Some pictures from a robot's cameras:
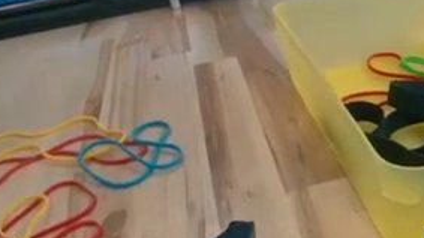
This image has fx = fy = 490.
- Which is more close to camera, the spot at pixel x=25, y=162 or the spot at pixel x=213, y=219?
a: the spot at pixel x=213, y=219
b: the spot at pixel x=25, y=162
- a
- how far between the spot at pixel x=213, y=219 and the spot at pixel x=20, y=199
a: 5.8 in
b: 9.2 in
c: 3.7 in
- a
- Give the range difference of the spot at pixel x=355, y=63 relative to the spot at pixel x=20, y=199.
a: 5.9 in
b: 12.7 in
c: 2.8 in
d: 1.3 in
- c
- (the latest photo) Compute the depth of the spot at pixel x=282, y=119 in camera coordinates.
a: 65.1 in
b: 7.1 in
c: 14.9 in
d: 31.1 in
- c
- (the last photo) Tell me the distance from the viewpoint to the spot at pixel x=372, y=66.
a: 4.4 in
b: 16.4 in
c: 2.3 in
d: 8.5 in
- b
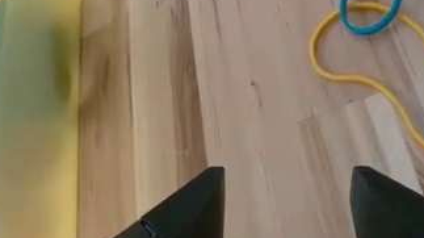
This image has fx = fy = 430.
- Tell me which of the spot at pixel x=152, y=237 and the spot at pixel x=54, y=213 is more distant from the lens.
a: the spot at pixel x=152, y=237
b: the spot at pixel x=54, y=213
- b
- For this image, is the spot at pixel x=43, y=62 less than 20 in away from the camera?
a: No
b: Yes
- b
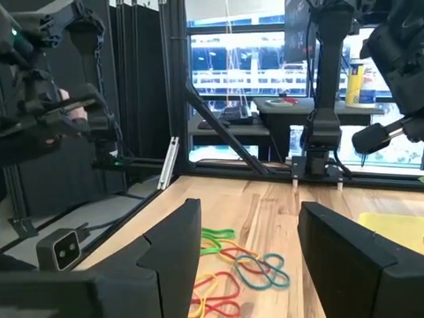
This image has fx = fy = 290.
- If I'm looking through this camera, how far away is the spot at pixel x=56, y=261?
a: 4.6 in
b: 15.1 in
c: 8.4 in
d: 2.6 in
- b
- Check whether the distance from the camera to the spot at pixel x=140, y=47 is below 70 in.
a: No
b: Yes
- a
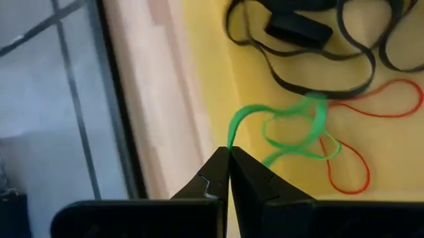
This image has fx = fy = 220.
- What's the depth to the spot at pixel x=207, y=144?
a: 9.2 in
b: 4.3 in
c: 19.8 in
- a
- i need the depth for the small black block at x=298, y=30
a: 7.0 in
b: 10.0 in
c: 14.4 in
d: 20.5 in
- a
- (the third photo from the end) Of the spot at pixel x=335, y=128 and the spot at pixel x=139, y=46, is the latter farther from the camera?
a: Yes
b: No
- a
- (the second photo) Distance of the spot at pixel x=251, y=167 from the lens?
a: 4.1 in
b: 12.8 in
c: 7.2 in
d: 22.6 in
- c
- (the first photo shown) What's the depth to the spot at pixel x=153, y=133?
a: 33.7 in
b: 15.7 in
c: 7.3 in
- b
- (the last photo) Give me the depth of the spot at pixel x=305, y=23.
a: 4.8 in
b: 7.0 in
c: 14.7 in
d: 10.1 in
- b
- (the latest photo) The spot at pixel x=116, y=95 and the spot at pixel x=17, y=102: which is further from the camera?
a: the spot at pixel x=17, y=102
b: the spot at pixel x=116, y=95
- a
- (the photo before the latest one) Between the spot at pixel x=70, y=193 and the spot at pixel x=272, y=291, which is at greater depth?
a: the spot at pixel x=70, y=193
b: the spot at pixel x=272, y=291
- a
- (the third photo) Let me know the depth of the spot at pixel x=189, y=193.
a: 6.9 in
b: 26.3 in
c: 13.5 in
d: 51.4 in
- b
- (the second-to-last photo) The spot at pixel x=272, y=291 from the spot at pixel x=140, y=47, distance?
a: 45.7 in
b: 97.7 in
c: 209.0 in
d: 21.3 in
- b
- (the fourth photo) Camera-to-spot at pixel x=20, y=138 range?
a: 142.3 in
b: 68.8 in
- b
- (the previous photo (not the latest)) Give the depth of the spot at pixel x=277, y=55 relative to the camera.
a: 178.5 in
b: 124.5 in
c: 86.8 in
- b
